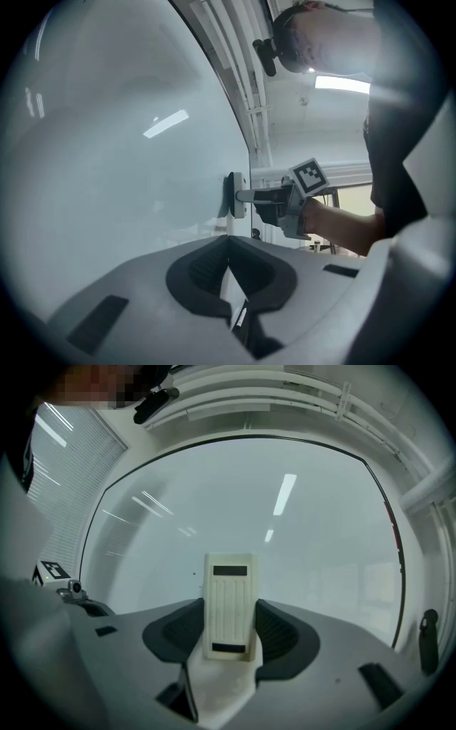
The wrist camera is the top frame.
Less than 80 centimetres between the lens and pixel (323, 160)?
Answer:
No
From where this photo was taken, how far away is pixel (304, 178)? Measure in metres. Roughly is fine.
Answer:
0.18 metres
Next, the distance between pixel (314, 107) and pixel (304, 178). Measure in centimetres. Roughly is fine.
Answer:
273 centimetres
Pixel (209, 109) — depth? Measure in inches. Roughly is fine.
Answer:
9 inches
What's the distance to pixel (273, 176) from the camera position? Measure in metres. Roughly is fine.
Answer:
1.89 metres
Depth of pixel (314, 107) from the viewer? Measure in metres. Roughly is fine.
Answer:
1.65 metres
